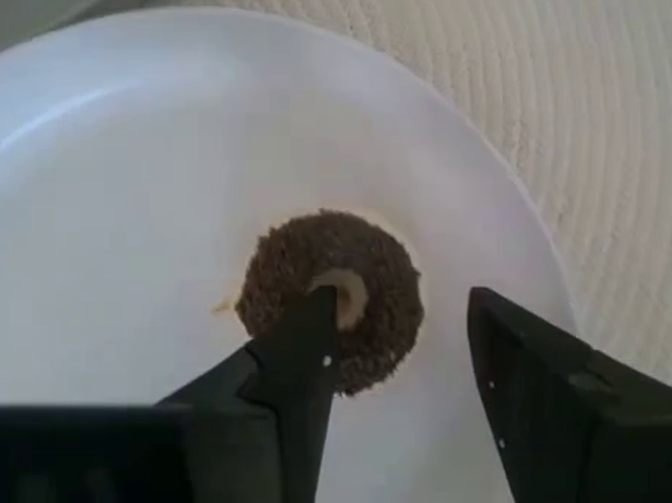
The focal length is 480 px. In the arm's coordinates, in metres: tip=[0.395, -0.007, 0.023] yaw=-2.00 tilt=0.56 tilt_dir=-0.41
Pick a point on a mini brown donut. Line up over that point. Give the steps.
Mini brown donut: at (325, 247)
Spot straight below the gripper: (405, 316)
Error right in the image: about -0.020 m
Error up in the image: about 0.017 m
Image right, in the arm's axes = (cos(yaw), sin(yaw)) = (cos(-2.00), sin(-2.00)) = (-0.416, -0.909)
Image up, in the arm's axes = (-sin(yaw), cos(yaw)) = (0.909, -0.416)
Move = error right * image right + error up * image up = -0.020 * (-0.416, -0.909) + 0.017 * (0.909, -0.416) = (0.024, 0.011) m
Target = tip + move = (0.395, -0.007) + (0.024, 0.011) = (0.419, 0.004) m
Length of the move = sqrt(0.024^2 + 0.011^2) = 0.026 m
Lined up before the move (within 0.02 m)? 0.026 >= 0.02, so no
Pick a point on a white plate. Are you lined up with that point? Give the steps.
White plate: at (102, 162)
Spot straight below the gripper: (405, 316)
Error right in the image: about -0.086 m
Error up in the image: about 0.044 m
Image right, in the arm's axes = (cos(yaw), sin(yaw)) = (cos(-2.00), sin(-2.00)) = (-0.416, -0.909)
Image up, in the arm's axes = (-sin(yaw), cos(yaw)) = (0.909, -0.416)
Move = error right * image right + error up * image up = -0.086 * (-0.416, -0.909) + 0.044 * (0.909, -0.416) = (0.076, 0.060) m
Target = tip + move = (0.395, -0.007) + (0.076, 0.060) = (0.471, 0.053) m
Length of the move = sqrt(0.076^2 + 0.060^2) = 0.097 m
Lined up (within 0.02 m)? 0.097 >= 0.02, so no
